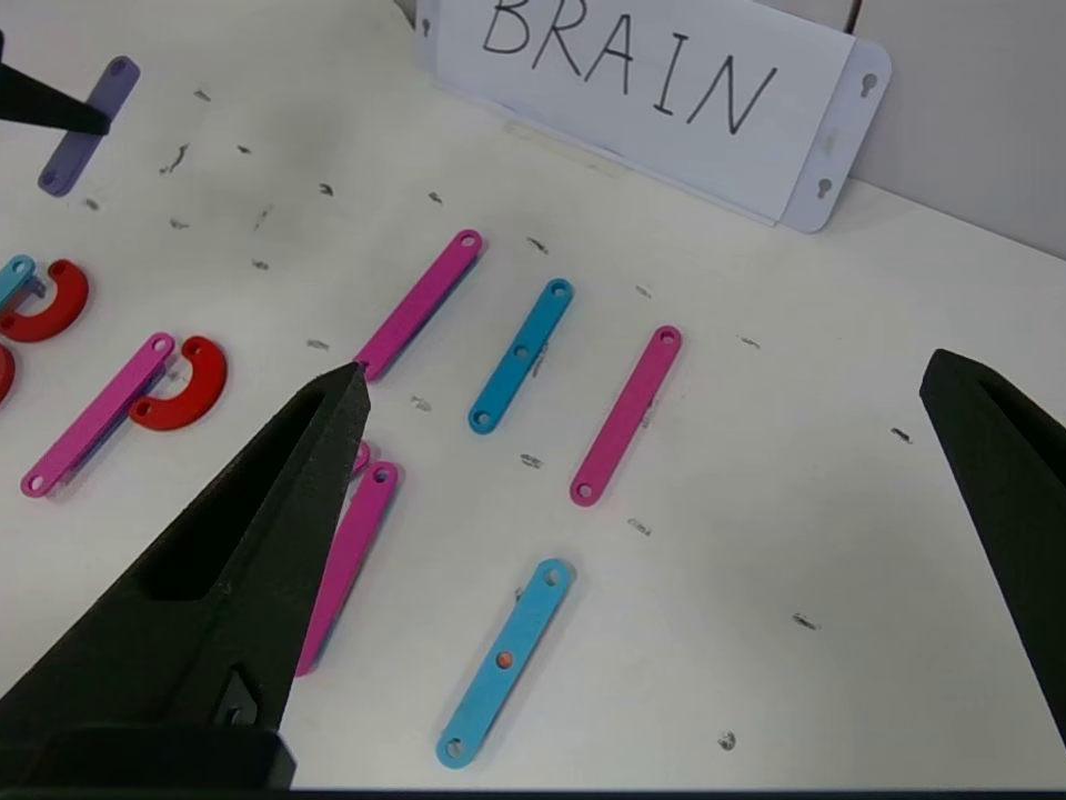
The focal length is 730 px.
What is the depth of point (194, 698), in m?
0.079
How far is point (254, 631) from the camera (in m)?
0.092
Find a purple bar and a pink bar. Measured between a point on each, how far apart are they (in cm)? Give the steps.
Purple bar: pixel (78, 146), depth ≈ 40.7 cm
Pink bar: pixel (122, 390), depth ≈ 47.2 cm
Gap across the image ≈ 13.8 cm
Depth gap = 47.2 - 40.7 = 6.5 cm
Total distance = sqrt(gap across the image^2 + depth gap^2) = sqrt(13.8^2 + 6.5^2) = 15.3 cm
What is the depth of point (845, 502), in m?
0.418
